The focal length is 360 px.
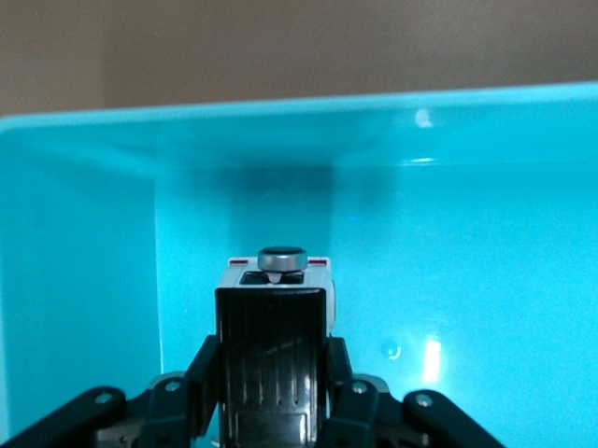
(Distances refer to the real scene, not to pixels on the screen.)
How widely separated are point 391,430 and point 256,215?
0.133 m

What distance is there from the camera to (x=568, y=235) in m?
0.184

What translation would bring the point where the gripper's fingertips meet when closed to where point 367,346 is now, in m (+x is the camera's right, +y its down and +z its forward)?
(0.048, 0.009, 0.040)

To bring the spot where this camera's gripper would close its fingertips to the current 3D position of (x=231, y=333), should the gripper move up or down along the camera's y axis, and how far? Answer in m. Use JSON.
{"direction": "up", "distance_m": 0.020}

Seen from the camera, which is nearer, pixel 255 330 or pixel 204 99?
pixel 255 330

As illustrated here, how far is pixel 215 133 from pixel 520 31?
15.6 centimetres

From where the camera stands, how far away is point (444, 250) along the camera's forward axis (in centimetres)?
19.4

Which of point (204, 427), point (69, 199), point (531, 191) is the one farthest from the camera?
point (531, 191)

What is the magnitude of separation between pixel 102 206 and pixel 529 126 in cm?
19.2

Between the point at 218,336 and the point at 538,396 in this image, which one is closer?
the point at 218,336

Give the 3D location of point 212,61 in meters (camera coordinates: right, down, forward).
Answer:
(-0.048, -0.090, 0.196)

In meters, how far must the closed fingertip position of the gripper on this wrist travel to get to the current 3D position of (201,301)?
0.075

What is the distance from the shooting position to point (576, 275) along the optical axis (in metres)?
0.185

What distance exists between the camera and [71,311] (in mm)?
160

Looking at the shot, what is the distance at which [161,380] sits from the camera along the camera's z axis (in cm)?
11.9

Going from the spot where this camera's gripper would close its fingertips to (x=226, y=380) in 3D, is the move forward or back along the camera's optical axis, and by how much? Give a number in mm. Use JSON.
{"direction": "back", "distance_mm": 32}

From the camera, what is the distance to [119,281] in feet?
0.623

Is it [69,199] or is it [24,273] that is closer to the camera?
[24,273]

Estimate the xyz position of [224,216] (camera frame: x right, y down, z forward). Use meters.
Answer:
(-0.045, -0.005, 0.211)

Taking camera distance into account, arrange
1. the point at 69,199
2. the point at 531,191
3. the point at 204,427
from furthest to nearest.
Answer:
the point at 531,191, the point at 69,199, the point at 204,427

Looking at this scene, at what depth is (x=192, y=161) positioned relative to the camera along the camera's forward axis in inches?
7.53

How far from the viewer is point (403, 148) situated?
6.68 inches

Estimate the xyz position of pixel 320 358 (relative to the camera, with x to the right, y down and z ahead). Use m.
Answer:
(0.007, 0.049, 0.133)

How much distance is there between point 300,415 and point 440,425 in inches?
2.16

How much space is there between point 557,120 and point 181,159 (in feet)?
0.544

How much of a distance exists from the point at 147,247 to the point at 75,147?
0.249 feet

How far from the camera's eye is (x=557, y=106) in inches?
4.74
